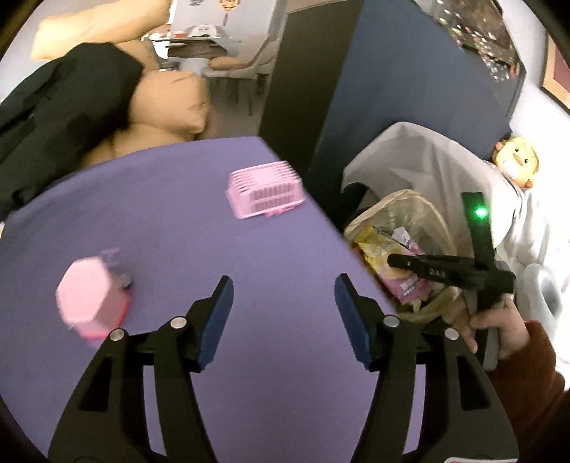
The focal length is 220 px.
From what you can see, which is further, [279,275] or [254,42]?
[254,42]

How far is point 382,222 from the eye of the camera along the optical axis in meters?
0.335

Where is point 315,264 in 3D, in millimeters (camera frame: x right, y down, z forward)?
(33, 37, 214)

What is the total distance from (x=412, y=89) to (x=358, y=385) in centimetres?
50.8

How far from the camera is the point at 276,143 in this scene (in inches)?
25.19

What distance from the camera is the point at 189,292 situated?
17.1 centimetres

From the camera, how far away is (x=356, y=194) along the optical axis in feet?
1.726

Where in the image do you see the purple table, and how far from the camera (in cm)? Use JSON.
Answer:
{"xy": [178, 199], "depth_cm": 24.3}

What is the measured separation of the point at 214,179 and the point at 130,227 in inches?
5.03

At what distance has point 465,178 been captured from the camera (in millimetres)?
259

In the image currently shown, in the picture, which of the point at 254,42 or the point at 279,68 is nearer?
the point at 279,68

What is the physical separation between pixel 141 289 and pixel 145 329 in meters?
0.039

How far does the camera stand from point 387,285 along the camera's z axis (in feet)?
0.909

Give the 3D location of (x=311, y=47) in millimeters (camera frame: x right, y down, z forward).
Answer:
(66, -412, 372)

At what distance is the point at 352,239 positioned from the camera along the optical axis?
1.066 ft

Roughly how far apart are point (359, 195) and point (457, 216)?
275 mm

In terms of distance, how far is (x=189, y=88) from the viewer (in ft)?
1.191
